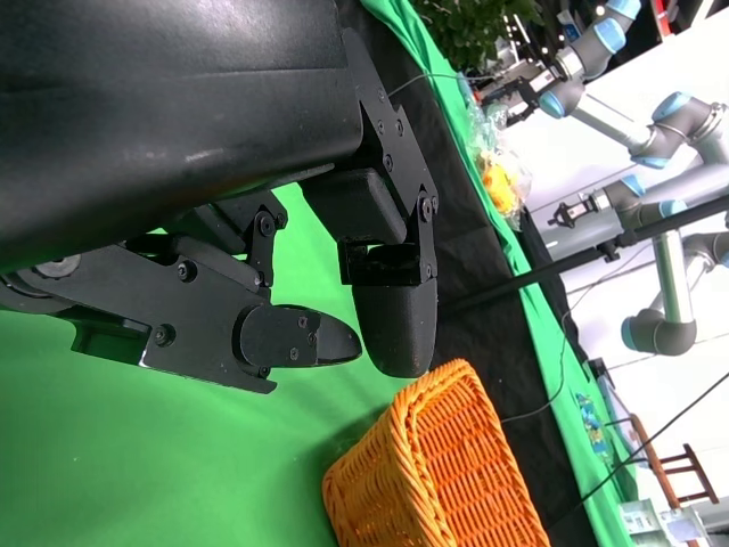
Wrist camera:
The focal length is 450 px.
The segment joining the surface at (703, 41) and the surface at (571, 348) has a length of one thousand three hundred seventy-one millimetres.
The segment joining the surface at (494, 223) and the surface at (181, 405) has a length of seven hundred forty-four millimetres.
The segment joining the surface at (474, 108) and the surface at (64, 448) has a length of nine hundred thirty-three millimetres.
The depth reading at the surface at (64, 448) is one hundred seventy-six millimetres.
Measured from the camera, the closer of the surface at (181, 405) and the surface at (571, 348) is the surface at (181, 405).
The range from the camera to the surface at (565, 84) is one thousand three hundred thirty-eight millimetres.
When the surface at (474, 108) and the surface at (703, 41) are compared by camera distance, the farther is the surface at (703, 41).
